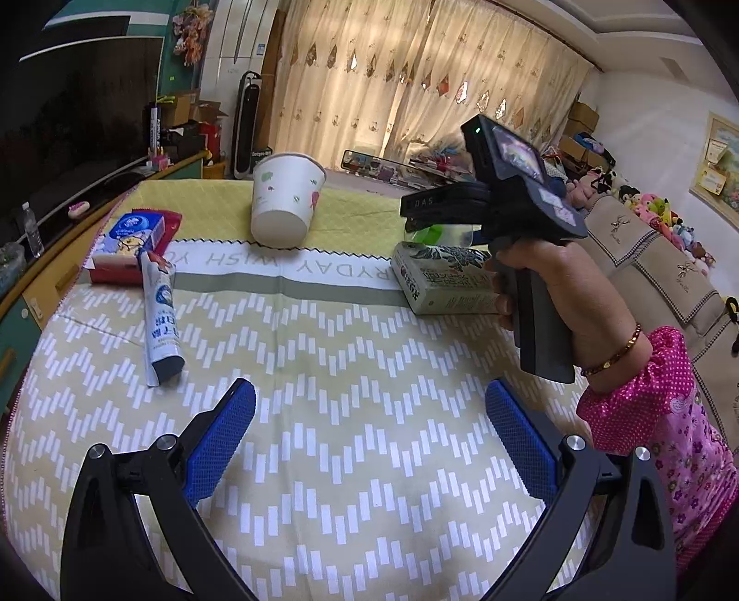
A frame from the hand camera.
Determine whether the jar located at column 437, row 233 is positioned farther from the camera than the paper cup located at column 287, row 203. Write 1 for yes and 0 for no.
1
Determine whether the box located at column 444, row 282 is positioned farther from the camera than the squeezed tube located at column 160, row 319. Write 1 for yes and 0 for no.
1
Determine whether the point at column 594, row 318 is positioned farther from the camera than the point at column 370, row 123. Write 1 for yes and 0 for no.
0
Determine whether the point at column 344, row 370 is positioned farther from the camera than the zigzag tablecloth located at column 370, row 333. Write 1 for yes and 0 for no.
0
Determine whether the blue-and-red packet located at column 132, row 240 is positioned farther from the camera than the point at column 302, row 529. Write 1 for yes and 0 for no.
1
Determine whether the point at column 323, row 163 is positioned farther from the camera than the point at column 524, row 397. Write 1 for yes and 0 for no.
1
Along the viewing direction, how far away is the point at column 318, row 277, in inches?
9.7
